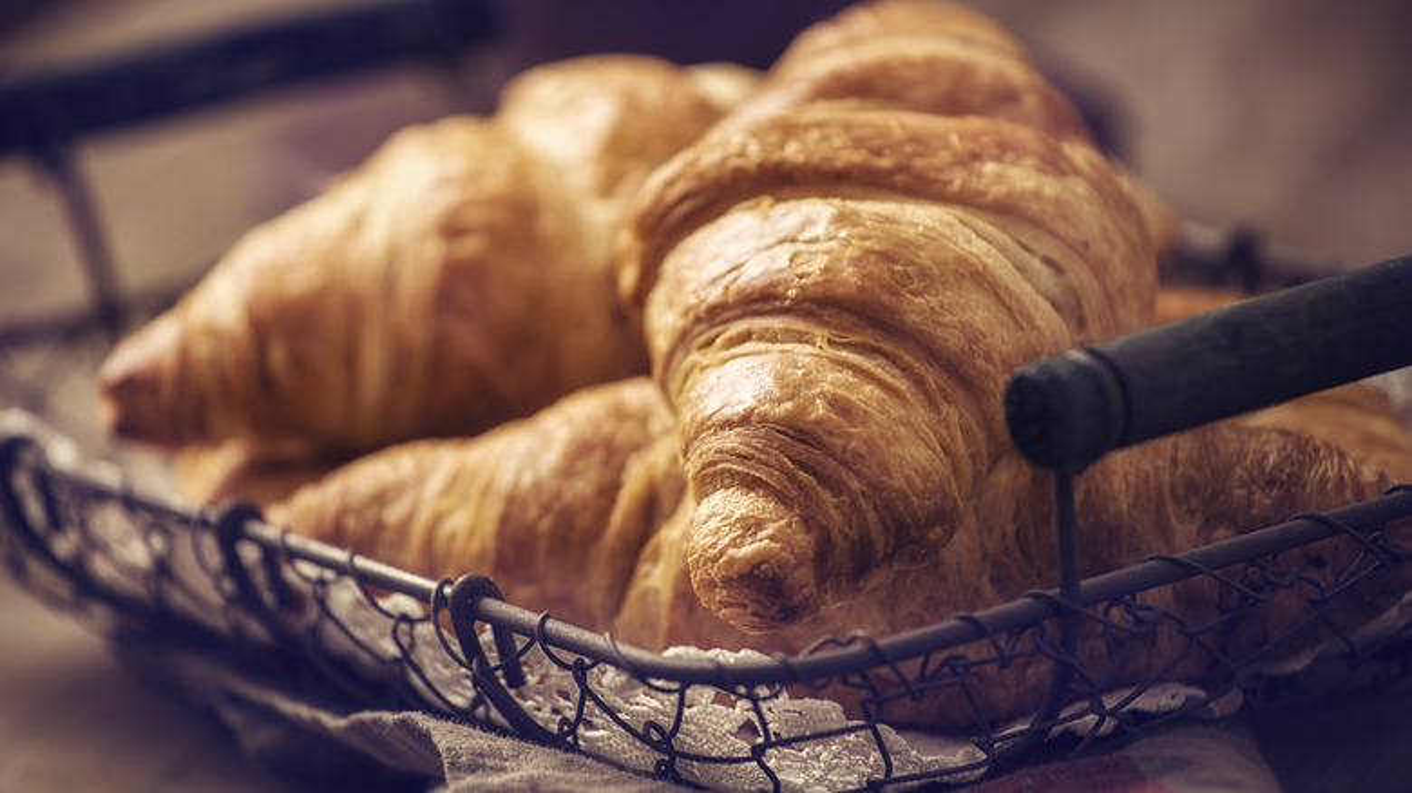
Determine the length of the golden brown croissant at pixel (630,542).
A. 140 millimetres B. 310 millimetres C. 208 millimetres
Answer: A.
